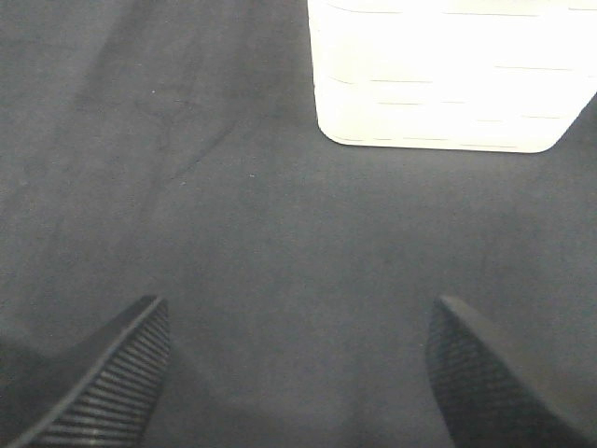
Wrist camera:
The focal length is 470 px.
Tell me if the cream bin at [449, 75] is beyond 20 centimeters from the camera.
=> yes
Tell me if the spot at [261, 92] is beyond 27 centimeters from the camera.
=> yes
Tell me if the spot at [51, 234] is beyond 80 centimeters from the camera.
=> no
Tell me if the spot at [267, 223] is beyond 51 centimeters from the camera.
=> no
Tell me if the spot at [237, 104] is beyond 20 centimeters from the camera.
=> yes
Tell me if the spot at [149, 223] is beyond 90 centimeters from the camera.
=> no
